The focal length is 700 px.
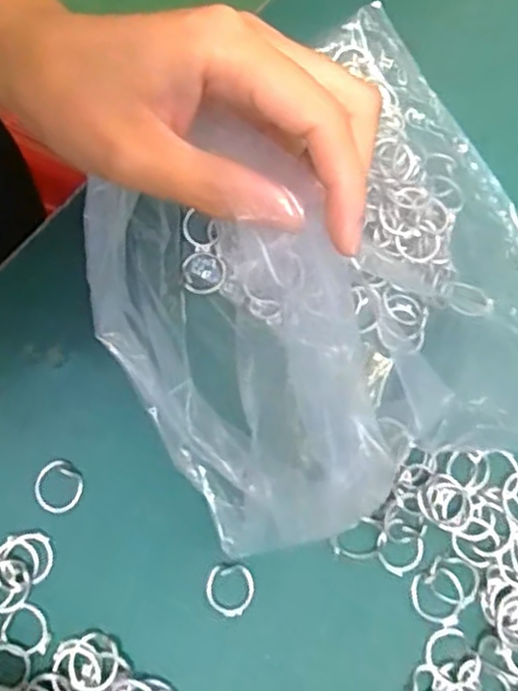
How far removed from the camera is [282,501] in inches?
11.93

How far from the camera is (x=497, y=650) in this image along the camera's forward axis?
351mm

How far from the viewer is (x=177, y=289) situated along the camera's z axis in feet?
1.070

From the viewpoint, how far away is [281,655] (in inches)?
13.72

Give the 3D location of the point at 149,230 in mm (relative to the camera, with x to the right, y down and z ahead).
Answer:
(-46, -48, 284)

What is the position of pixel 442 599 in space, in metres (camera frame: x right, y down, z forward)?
(0.077, 0.103, 0.352)

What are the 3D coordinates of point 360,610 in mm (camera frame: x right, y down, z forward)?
(41, 108, 351)

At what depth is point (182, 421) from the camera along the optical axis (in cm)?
30.6

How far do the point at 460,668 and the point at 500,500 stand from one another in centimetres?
7.0

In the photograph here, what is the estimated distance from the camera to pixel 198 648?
1.123 ft

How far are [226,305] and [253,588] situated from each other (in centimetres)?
12.2

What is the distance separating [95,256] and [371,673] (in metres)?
0.217

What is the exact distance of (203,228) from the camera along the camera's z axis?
1.065 feet

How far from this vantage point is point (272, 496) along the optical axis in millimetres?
304

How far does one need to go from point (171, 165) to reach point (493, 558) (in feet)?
0.796

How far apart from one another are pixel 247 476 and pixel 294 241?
0.337ft

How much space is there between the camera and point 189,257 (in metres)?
0.326

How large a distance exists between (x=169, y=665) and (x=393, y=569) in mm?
104
